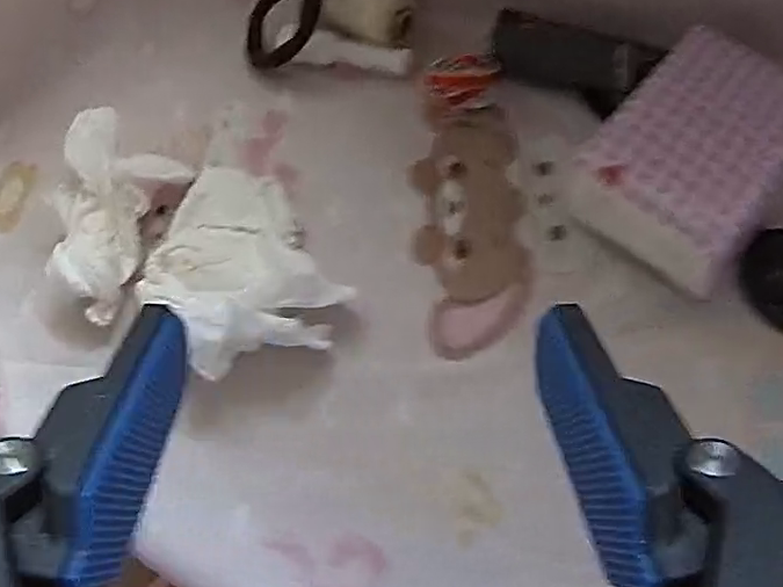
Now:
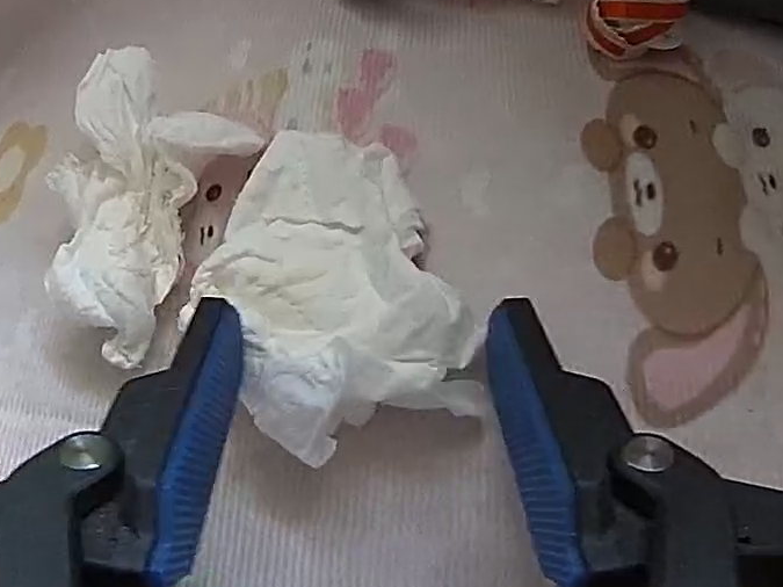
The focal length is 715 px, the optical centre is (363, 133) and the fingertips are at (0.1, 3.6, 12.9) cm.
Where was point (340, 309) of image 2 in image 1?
[240, 280]
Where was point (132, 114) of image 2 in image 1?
[104, 155]
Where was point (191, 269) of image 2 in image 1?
[146, 258]
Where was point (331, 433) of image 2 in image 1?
[228, 358]
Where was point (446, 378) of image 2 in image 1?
[305, 326]
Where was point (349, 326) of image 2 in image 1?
[244, 291]
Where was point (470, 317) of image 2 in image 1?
[326, 289]
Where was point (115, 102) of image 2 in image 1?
[92, 147]
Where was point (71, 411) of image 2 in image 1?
[63, 359]
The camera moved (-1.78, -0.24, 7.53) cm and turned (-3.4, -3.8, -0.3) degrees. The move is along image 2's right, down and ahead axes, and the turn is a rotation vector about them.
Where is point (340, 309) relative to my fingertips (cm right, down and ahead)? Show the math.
Match in image 1: (240, 280)
Lens distortion: small
With the camera's turn undone = (240, 280) rotated by (3.4, 3.8, 0.3) degrees = (289, 235)
Disparity in y = 235 - 309 = -74 px
Pixels from centre = 235 - 133 = 102 px
Depth = (focal length * move down - pixels from centre * move ahead) / disparity = (715 * (-0.24) - 102 * 7.53) / (-74) = (-171.6 - 768.06) / (-74) = -939.66 / (-74) = 12.7 cm
Right of the camera = (x - centre x) * depth / focal length = (340 - 363) * 12.7 / 715 = -0.4 cm
Down from the camera = (y - centre y) * depth / focal length = (309 - 133) * 12.7 / 715 = 3.1 cm
From the fingertips = (right, down, depth) - fingertips = (-0.4, 3.1, 12.7) - (0.1, 3.6, 12.9) = (-0.5, -0.5, -0.2) cm
Between the fingers? yes
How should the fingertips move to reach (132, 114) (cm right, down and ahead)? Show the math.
Match in image 1: (104, 155)
Lens distortion: too large to triangulate
Estimated depth ≈ 16.7 cm
Right of the camera ≈ -5.6 cm
Down from the camera ≈ -0.5 cm
From the fingertips = (right, down, depth) - fingertips = (-5.6, -0.5, 16.7) - (0.1, 3.6, 12.9) = (-5.7, -4.1, 3.8) cm
Between the fingers? no
